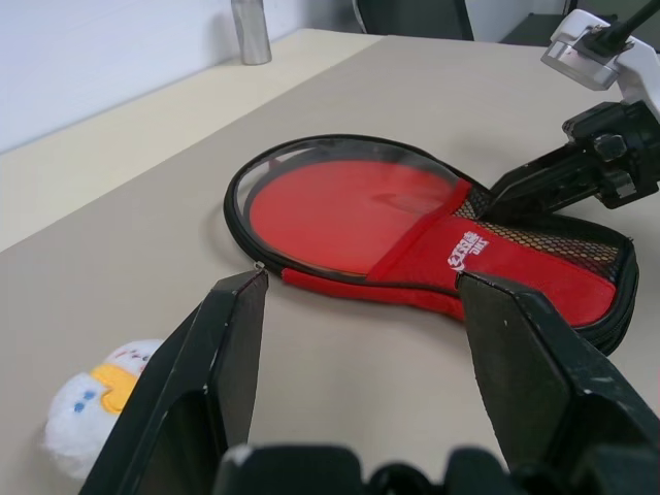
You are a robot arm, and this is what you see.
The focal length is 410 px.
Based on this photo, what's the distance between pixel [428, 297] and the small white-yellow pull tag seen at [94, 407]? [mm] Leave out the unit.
167
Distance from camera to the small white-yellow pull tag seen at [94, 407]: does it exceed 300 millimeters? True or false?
False.
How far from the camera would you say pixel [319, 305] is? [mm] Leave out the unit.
243
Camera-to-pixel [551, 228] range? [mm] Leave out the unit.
255
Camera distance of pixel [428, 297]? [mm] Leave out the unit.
228
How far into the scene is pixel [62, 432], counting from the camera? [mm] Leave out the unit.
151
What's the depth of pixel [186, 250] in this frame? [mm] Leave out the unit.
291
